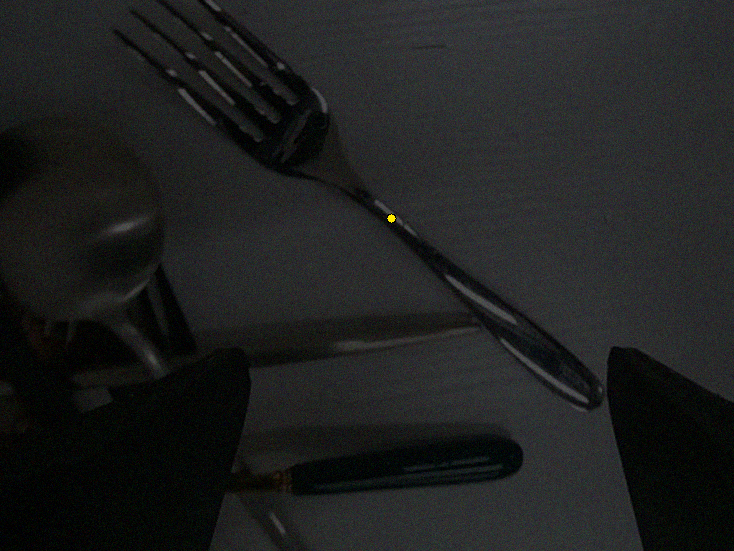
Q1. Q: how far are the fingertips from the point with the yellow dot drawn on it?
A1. 6.3 cm.

